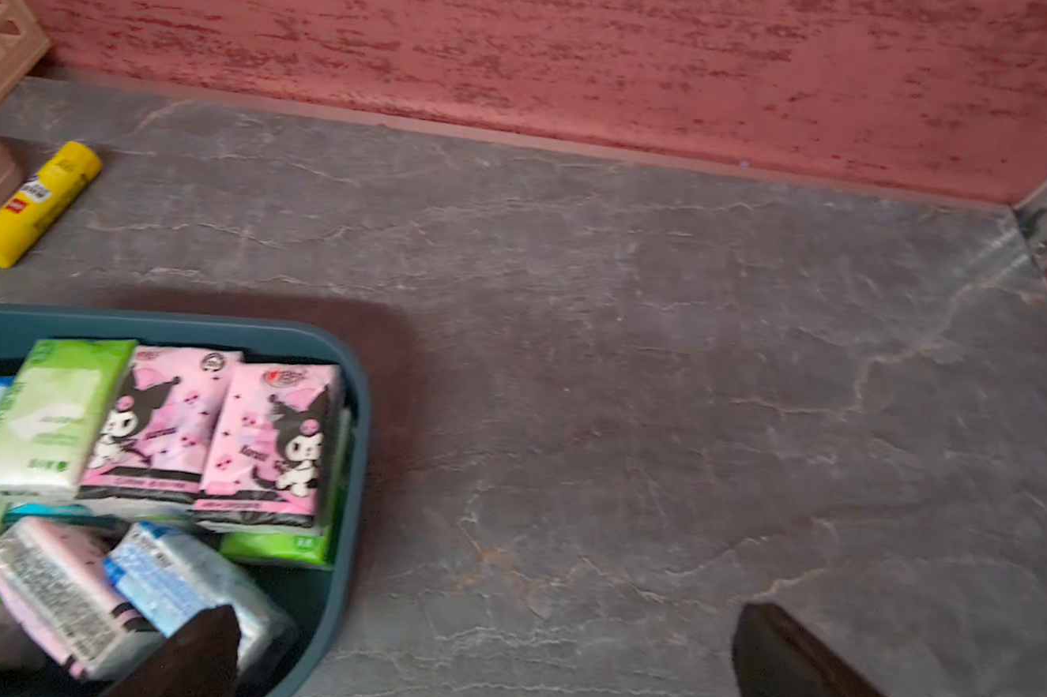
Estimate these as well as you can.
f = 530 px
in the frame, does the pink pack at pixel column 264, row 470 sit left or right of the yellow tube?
Right.
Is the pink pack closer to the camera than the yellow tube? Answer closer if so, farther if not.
Closer.
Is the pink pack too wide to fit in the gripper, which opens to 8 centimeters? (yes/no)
No.
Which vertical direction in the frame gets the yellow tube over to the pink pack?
Down.
